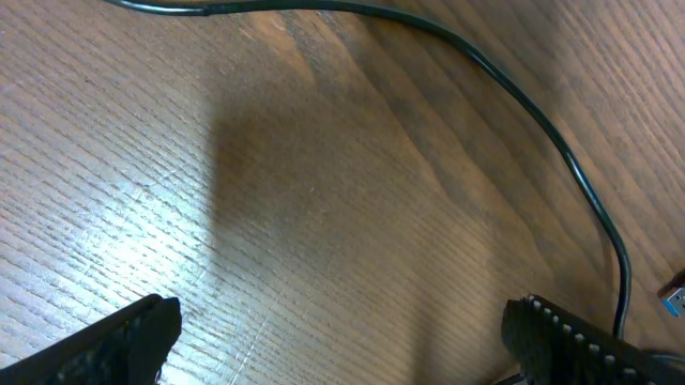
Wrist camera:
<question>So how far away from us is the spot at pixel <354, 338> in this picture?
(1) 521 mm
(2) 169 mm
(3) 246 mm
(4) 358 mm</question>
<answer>(2) 169 mm</answer>
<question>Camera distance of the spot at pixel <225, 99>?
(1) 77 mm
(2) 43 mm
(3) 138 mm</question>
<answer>(3) 138 mm</answer>
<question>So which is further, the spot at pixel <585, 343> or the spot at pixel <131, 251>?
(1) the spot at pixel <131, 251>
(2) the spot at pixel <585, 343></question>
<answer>(1) the spot at pixel <131, 251></answer>
